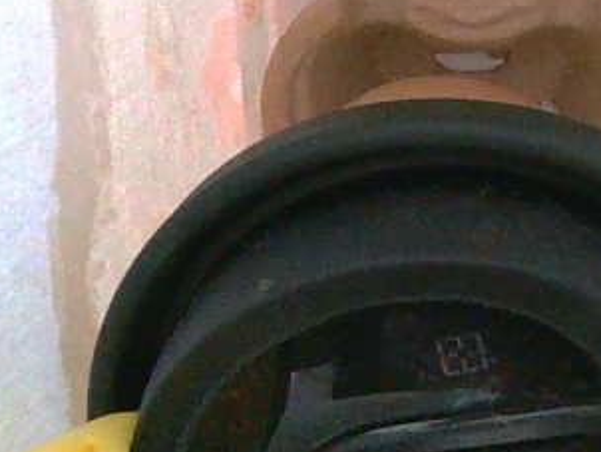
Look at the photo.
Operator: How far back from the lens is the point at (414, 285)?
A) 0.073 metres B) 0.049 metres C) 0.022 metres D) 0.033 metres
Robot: A
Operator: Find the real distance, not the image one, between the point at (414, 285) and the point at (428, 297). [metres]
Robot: 0.002 metres
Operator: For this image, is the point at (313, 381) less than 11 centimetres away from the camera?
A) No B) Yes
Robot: B
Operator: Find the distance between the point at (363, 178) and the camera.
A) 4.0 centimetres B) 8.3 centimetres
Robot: B
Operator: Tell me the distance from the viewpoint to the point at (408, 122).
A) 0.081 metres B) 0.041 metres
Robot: A
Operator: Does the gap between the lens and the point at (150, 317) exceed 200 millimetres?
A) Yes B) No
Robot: B
